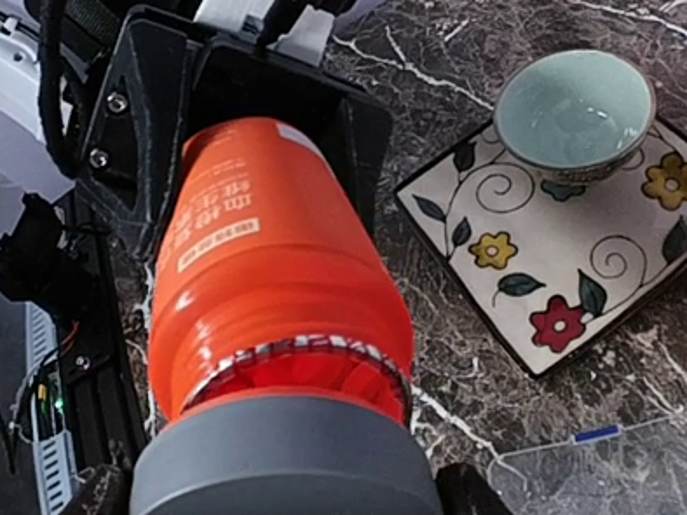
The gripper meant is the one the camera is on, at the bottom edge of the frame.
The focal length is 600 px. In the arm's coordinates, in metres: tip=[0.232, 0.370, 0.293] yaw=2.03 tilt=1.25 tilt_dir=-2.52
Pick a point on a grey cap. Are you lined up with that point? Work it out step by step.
Grey cap: at (285, 500)
Spot straight below the gripper: (284, 497)
Gap right in the image ≈ 0.011 m
Gap up in the image ≈ -0.008 m
Image right, in the arm's axes = (cos(yaw), sin(yaw)) = (cos(2.03), sin(2.03)) = (-0.443, 0.896)
Image up, in the arm's axes = (-sin(yaw), cos(yaw)) = (-0.896, -0.443)
Move = gap right × image right + gap up × image up = 0.011 × (-0.443, 0.896) + (-0.008) × (-0.896, -0.443) = (0.002, 0.013) m
Goal = tip + move = (0.232, 0.370) + (0.002, 0.013) = (0.234, 0.383) m
Distance to move = √(0.002² + 0.013²) = 0.013 m
Lined up (within 0.02 m)? 0.013 < 0.02, so yes
